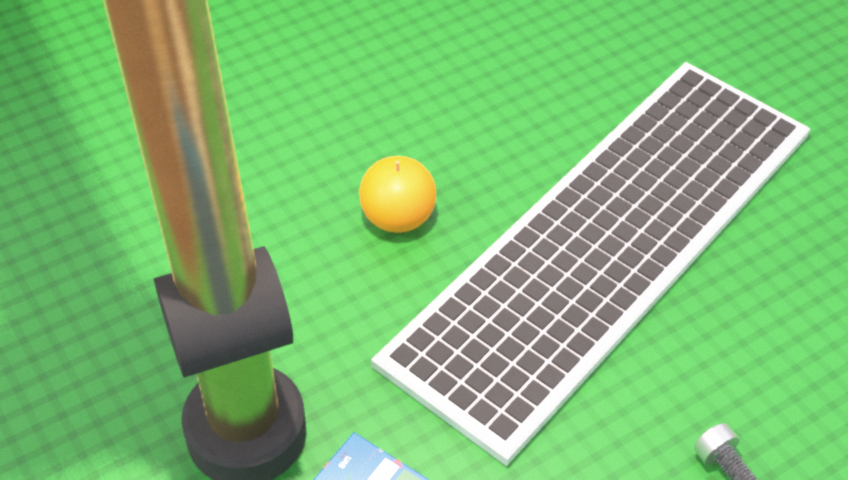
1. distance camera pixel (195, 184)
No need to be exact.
69 centimetres
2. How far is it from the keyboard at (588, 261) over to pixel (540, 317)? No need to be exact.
7 centimetres
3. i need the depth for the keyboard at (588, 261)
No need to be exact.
100 centimetres
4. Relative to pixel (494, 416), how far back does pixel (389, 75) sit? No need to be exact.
25 centimetres
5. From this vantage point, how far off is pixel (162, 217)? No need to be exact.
72 centimetres
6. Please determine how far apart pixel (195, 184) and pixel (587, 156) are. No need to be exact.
47 centimetres
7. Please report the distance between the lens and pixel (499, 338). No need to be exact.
95 centimetres
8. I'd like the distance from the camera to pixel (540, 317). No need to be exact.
97 centimetres
